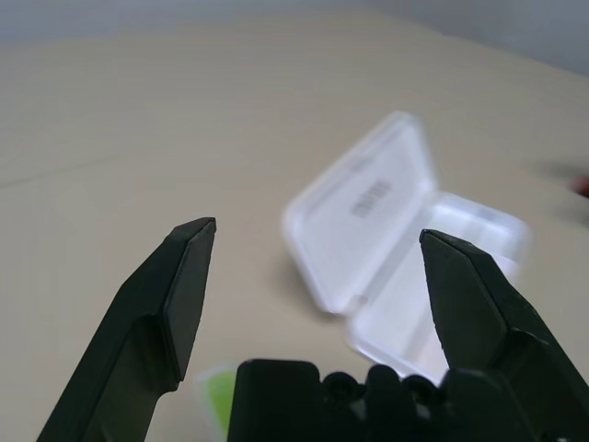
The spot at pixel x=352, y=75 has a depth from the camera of 0.591 m.
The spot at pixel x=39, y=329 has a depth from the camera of 0.251 m.
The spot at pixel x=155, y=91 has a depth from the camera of 0.561 m.
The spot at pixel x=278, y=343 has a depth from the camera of 0.243 m.
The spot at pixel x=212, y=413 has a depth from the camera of 0.208 m.
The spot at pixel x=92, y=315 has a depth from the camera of 0.259 m.
